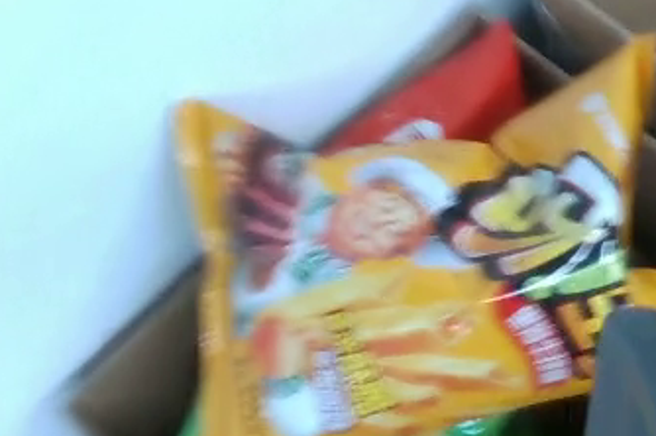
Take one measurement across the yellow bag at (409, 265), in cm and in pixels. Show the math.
Real size ≈ 19.5 cm
Edges: (201, 296), (629, 233)
Apparent size = √((629 - 201)² + (296 - 233)²) = 433 px
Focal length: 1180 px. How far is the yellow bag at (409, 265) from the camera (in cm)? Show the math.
Depth = focal length × real size / apparent size = 1180 × 19.5 / 433 = 53.1 cm
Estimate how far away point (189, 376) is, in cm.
67.2
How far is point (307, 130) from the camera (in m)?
0.63
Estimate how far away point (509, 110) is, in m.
0.62
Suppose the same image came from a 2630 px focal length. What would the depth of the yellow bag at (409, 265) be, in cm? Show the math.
Depth = focal length × real size / apparent size = 2630 × 19.5 / 433 = 118.4 cm
